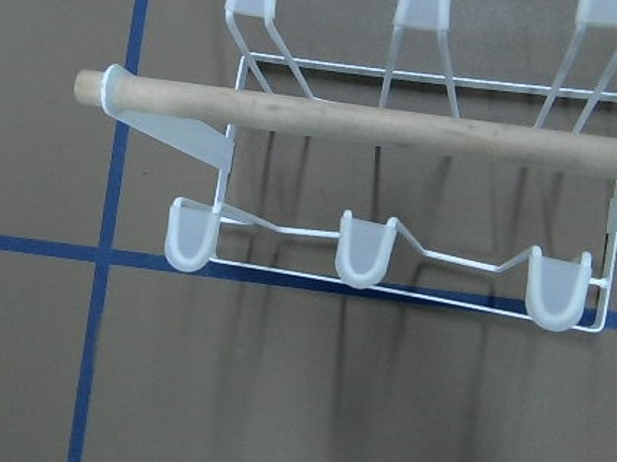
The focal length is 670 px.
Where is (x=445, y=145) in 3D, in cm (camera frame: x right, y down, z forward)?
(4.7, -2.9, 23.1)

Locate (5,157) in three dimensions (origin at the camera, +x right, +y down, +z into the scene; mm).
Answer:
(-209, -51, 450)

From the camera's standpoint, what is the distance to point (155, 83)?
0.247 meters

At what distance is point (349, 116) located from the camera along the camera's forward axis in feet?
0.767

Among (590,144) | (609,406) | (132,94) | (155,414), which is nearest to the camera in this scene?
(590,144)

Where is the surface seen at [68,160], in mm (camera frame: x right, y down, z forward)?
(-161, -48, 442)

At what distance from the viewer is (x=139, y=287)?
0.429m

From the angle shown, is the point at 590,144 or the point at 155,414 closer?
the point at 590,144

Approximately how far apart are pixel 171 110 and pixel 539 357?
0.255 metres

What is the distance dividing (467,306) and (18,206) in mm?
299

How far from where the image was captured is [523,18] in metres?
0.394

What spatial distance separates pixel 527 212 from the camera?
389 millimetres

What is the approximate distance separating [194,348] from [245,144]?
0.131m

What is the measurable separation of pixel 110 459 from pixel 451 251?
0.248 m

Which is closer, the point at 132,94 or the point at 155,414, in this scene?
the point at 132,94

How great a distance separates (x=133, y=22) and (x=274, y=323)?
22.0 centimetres

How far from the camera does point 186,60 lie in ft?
1.410

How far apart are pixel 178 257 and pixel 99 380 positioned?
21.0cm

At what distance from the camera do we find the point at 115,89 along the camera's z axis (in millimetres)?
248

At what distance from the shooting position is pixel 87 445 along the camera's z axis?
43.1cm

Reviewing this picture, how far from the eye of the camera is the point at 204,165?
1.391ft

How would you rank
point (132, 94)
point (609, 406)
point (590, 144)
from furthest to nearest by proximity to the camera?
point (609, 406) > point (132, 94) > point (590, 144)

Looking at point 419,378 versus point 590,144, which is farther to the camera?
point 419,378
